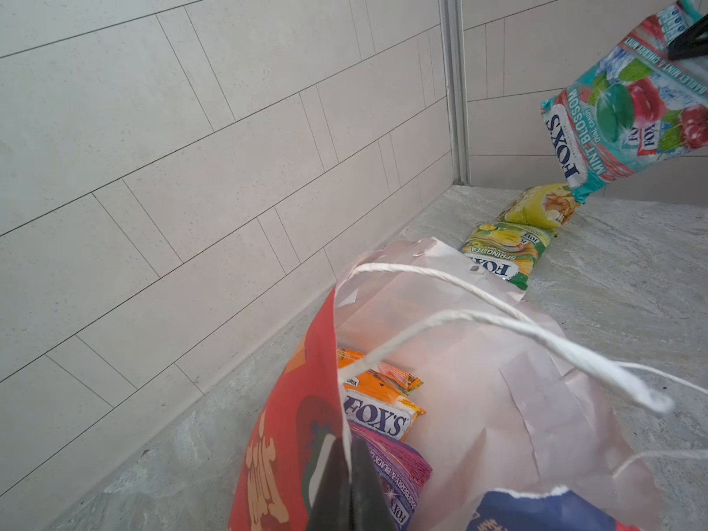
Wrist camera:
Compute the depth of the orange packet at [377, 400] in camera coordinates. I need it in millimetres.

260 millimetres

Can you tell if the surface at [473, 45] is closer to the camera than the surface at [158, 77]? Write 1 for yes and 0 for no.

0

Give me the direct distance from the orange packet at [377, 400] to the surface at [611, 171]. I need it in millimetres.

370 millimetres

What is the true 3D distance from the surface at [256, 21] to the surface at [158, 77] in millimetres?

164 millimetres

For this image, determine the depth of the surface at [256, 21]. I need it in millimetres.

447 millimetres

